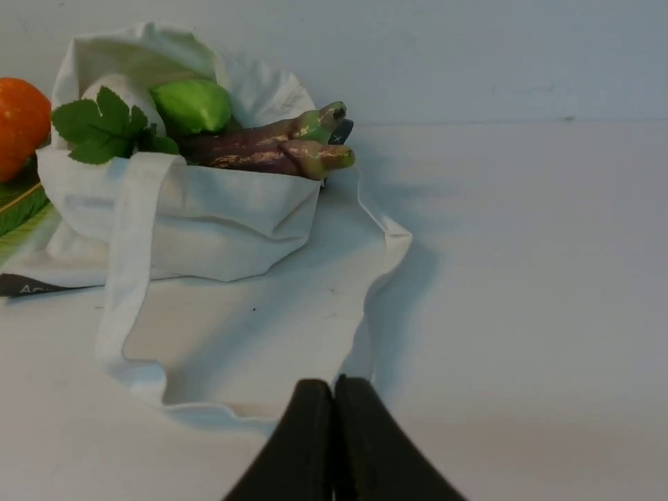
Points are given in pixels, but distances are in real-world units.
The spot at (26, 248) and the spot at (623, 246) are 15.7 in apart.
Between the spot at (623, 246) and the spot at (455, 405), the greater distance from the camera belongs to the spot at (623, 246).
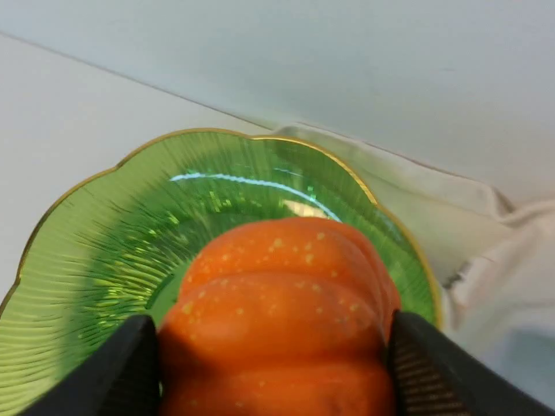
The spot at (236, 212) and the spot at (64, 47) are 8.3 in apart.
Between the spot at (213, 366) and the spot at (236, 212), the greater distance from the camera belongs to the spot at (236, 212).
